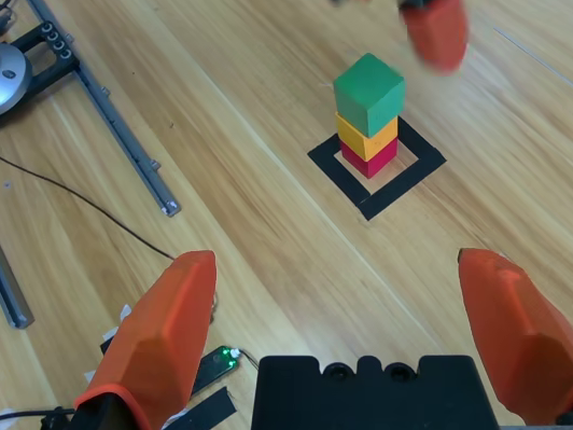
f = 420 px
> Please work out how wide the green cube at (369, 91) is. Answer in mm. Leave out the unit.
54
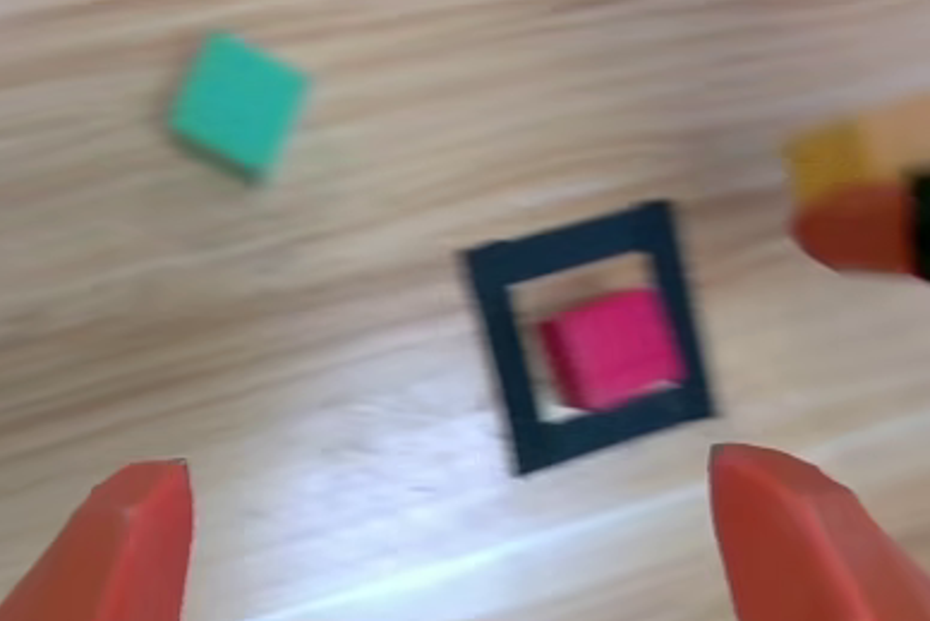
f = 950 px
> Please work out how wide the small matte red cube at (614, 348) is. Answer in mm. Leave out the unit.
53
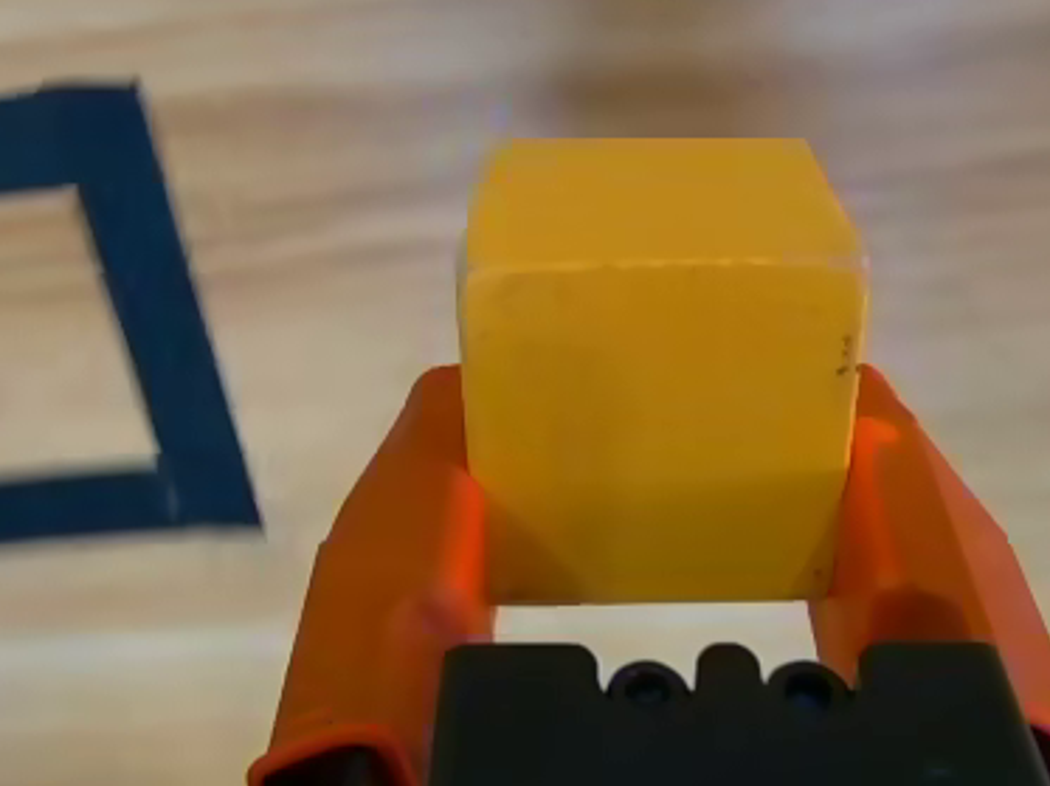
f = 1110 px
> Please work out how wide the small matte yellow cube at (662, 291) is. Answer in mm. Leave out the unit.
39
